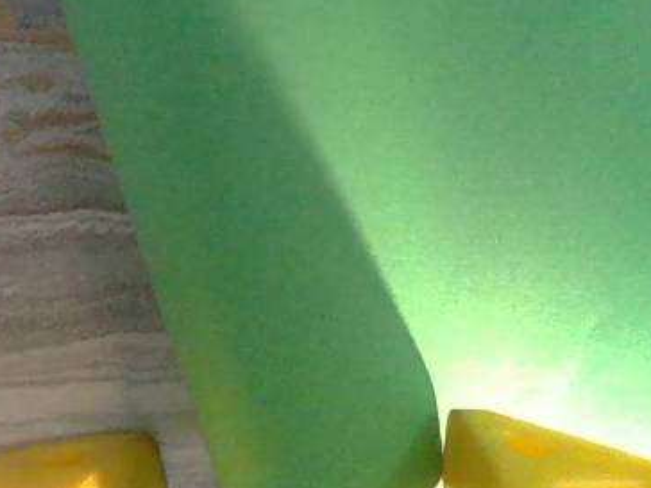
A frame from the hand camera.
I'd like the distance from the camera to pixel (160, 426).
Approximately 3.5 in.
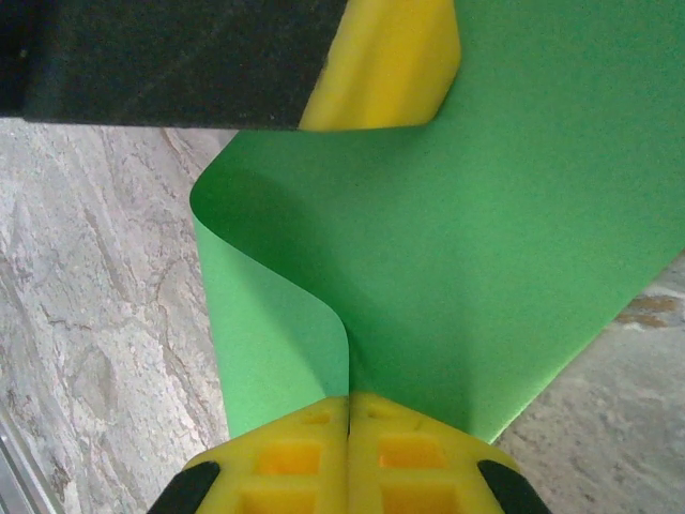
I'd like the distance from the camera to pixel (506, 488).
Approximately 2.2 in.
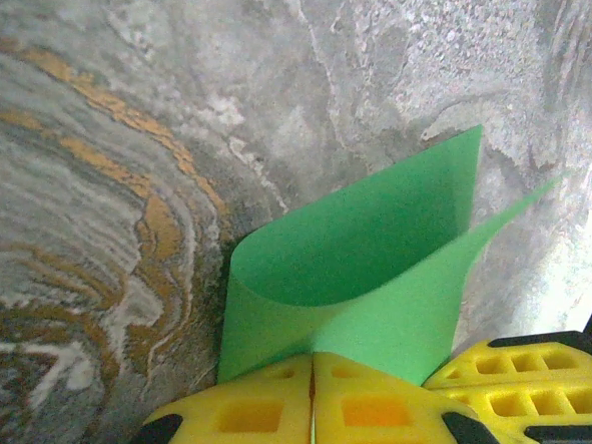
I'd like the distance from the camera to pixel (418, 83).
Approximately 3.5 in.
